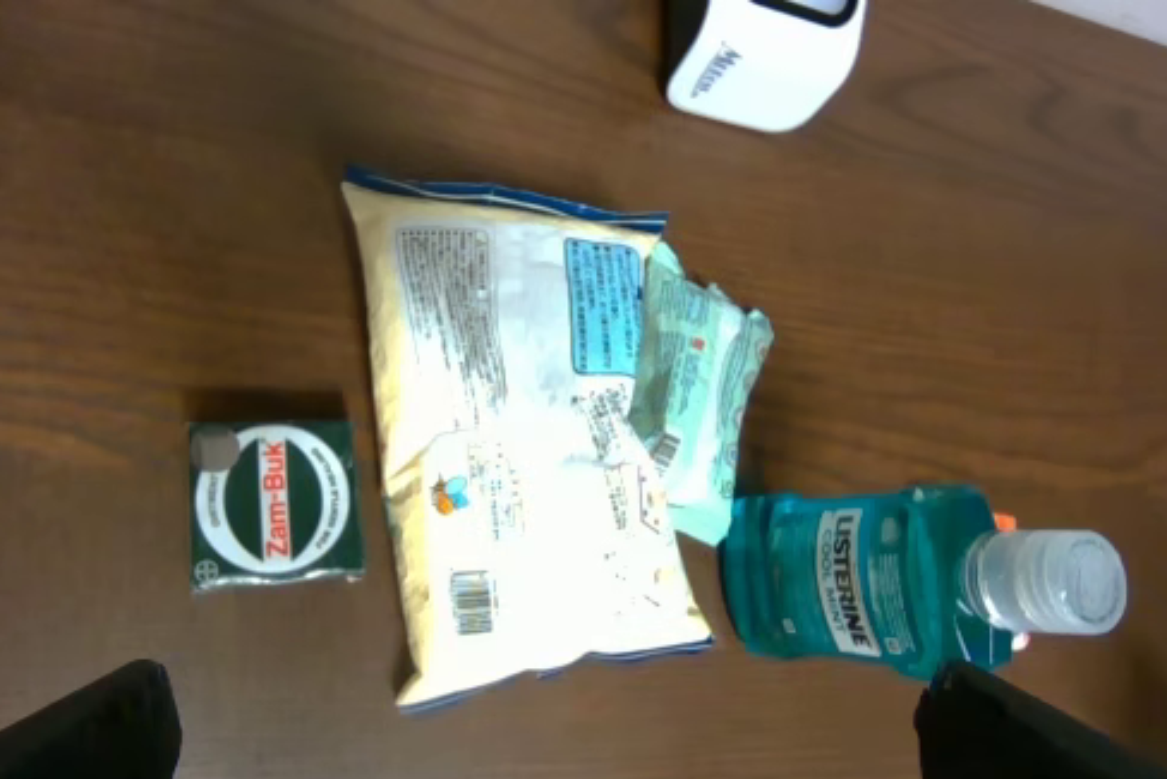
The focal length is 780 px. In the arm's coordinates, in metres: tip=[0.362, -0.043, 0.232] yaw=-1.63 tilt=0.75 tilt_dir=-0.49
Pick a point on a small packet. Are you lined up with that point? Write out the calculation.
Small packet: at (708, 343)
Going straight down, the gripper lands at: (321, 628)
Error right in the picture ≈ 0.161 m
Error up in the picture ≈ 0.130 m
Picture right, in the arm's axes = (cos(yaw), sin(yaw)) = (cos(-1.63), sin(-1.63)) = (-0.059, -0.998)
Picture up, in the arm's axes = (-sin(yaw), cos(yaw)) = (0.998, -0.059)
Move = error right × picture right + error up × picture up = 0.161 × (-0.059, -0.998) + 0.130 × (0.998, -0.059) = (0.120, -0.168) m
Goal = tip + move = (0.362, -0.043) + (0.120, -0.168) = (0.482, -0.211) m
Length of the move = √(0.120² + (-0.168)²) = 0.206 m
Lined up (within 0.02 m)? 0.206 ≥ 0.02, so no
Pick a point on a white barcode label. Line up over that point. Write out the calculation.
White barcode label: at (473, 600)
Going straight down, the gripper lands at: (321, 628)
Error right in the picture ≈ 0.052 m
Error up in the picture ≈ 0.012 m
Picture right, in the arm's axes = (cos(yaw), sin(yaw)) = (cos(-1.63), sin(-1.63)) = (-0.059, -0.998)
Picture up, in the arm's axes = (-sin(yaw), cos(yaw)) = (0.998, -0.059)
Move = error right × picture right + error up × picture up = 0.052 × (-0.059, -0.998) + 0.012 × (0.998, -0.059) = (0.009, -0.053) m
Goal = tip + move = (0.362, -0.043) + (0.009, -0.053) = (0.371, -0.096) m
Length of the move = √(0.009² + (-0.053)²) = 0.054 m
Lined up before moving (within 0.02 m)? 0.054 ≥ 0.02, so no
